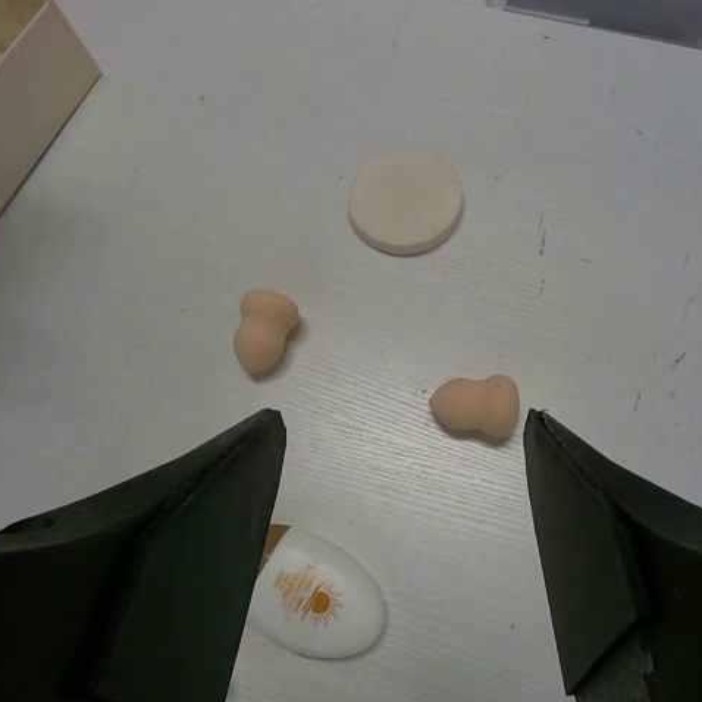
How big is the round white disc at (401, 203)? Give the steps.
Physical size ≈ 8.5 cm
Opposite edges: (350, 203), (463, 203)
Size in the image = 463 - 350 = 113 px
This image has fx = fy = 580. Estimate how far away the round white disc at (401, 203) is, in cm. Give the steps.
Depth = focal length · physical size / size in the image = 580 · 8.5 / 113 = 43.6 cm
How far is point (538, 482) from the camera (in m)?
0.135
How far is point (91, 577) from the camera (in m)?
0.065
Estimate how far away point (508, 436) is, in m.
0.378
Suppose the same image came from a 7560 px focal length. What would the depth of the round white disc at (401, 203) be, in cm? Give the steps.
Depth = focal length · physical size / size in the image = 7560 · 8.5 / 113 = 568.7 cm
